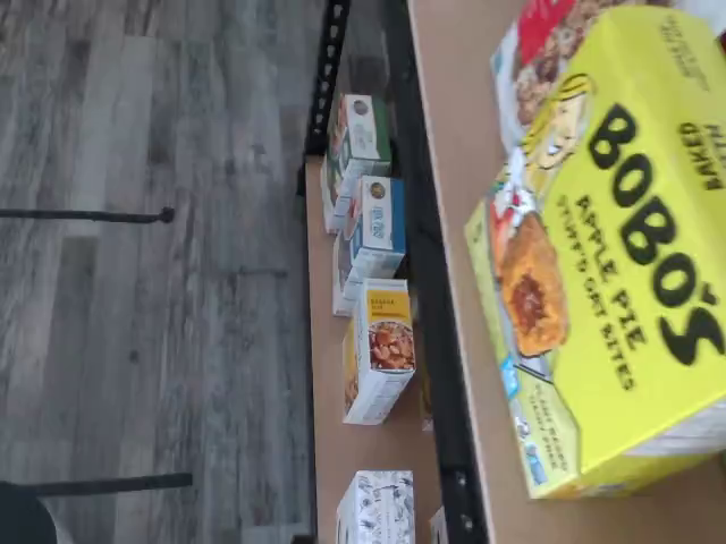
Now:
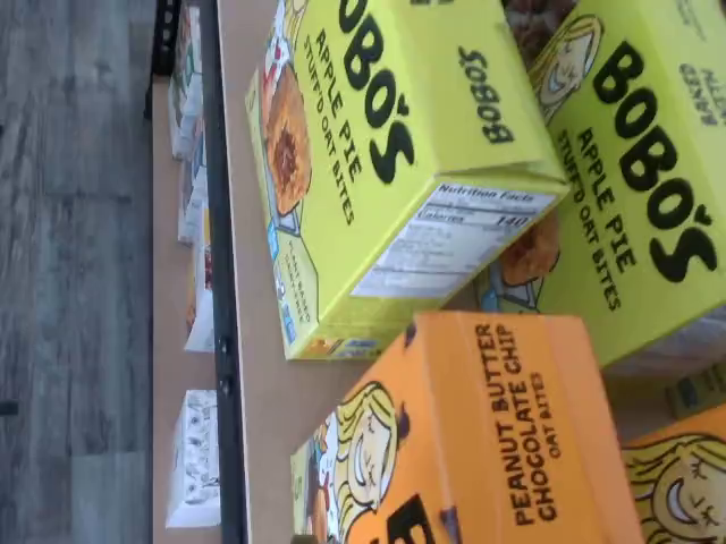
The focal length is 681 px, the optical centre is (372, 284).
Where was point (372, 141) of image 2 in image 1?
[662, 318]
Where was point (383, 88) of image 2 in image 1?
[679, 272]
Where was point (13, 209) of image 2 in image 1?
[184, 287]
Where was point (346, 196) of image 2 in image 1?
[622, 361]
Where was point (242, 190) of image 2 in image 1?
[469, 321]
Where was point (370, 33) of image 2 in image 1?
[658, 214]
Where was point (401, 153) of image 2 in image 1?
[705, 340]
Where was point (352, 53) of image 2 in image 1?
[631, 228]
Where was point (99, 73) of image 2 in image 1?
[255, 155]
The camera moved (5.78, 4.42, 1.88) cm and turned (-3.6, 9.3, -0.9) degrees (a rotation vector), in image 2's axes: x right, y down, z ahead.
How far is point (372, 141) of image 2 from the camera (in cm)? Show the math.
Same point in image 1: (662, 318)
Lens distortion: small
Corrected for the turn = (662, 318) rotated by (3.6, -9.3, 0.9) degrees = (538, 278)
Shift in x = 538 − 372 = 166 px
Pixels from centre = 538 − 372 = 166 px
Depth = (focal length × move right − pixels from centre × move ahead) ÷ shift = (681 × 5.78 − 166 × 1.88) ÷ 166 = (3936.18 − 312.08) ÷ 166 = 3624.1 ÷ 166 = 21.8 cm
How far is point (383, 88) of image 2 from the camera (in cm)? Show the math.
Same point in image 1: (679, 272)
Lens distortion: small
Corrected for the turn = (679, 272) rotated by (3.6, -9.3, 0.9) degrees = (555, 235)
Shift in x = 555 − 383 = 172 px
Pixels from centre = 555 − 372 = 183 px
Depth = (focal length × move right − pixels from centre × move ahead) ÷ shift = (681 × 5.78 − 183 × 1.88) ÷ 172 = (3936.18 − 344.04) ÷ 172 = 3592.14 ÷ 172 = 20.9 cm
